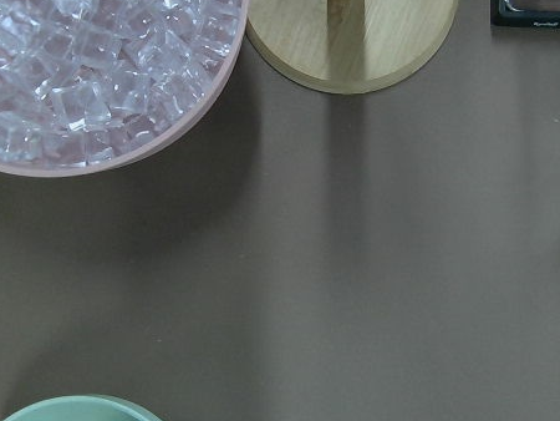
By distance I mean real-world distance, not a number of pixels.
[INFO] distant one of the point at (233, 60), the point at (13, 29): the point at (13, 29)
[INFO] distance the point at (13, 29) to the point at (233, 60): 145 mm
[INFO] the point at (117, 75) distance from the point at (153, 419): 201 mm
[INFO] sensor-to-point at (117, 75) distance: 335 mm
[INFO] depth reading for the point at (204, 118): 389 mm
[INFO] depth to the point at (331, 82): 375 mm
